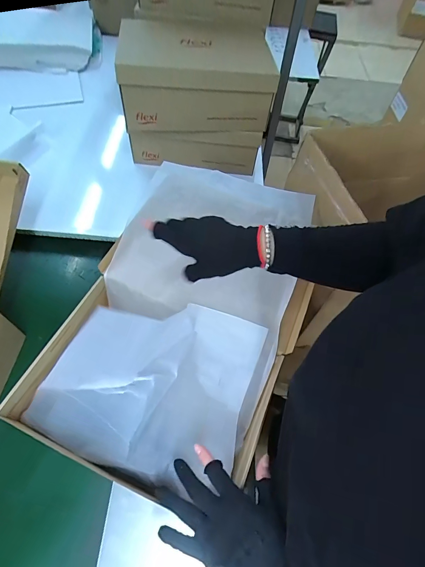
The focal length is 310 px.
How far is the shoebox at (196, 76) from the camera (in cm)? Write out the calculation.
Endpoints: (115, 73), (279, 73)
Real size ≈ 40.9 cm
Size in the image = 279 − 115 = 164 px
Depth = focal length × real size ÷ size in the image = 310 × 40.9 ÷ 164 = 77.3 cm
